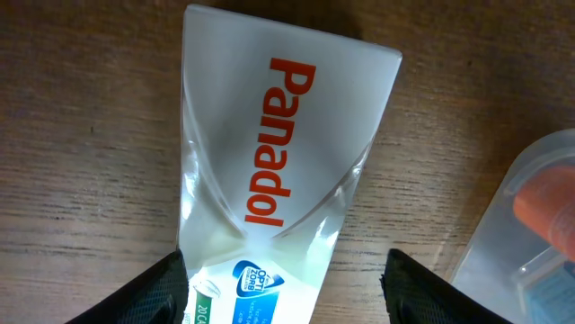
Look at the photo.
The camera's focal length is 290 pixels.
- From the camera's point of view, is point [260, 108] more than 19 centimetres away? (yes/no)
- No
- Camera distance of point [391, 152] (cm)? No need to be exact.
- 11 centimetres
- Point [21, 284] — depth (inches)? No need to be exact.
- 5 inches
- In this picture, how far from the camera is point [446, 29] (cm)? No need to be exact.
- 9 centimetres
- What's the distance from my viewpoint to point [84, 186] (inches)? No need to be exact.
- 4 inches
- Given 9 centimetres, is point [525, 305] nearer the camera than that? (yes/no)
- No
